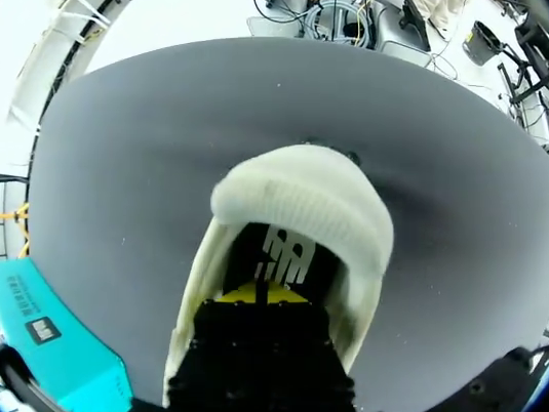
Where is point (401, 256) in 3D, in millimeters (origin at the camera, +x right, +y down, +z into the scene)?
(97, 38, 141)

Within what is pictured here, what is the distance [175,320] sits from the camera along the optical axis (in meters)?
0.17

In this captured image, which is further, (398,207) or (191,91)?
(191,91)

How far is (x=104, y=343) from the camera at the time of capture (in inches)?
7.33

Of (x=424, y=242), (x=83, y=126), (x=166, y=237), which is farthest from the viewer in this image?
(x=83, y=126)

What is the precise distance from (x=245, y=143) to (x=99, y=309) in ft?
0.89

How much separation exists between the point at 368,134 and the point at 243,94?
105 millimetres

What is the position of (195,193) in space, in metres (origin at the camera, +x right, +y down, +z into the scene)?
(-0.063, -0.010, 0.165)

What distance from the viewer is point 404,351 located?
0.14m

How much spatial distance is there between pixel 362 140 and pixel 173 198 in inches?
6.21

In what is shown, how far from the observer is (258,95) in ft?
0.53

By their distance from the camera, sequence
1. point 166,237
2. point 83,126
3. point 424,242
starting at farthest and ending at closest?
point 83,126
point 166,237
point 424,242

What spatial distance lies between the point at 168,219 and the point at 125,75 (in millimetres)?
204

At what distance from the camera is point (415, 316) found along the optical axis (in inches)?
5.39

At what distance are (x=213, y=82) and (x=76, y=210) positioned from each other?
0.777 ft

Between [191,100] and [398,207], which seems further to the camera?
[191,100]

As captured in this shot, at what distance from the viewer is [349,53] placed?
150 millimetres

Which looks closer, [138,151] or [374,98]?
[374,98]

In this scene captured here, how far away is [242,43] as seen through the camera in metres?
0.16

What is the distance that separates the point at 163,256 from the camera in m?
0.17

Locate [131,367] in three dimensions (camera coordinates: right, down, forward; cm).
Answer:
(-18.3, 21.8, 17.8)

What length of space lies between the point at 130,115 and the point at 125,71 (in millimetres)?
85

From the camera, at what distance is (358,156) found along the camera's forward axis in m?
0.15
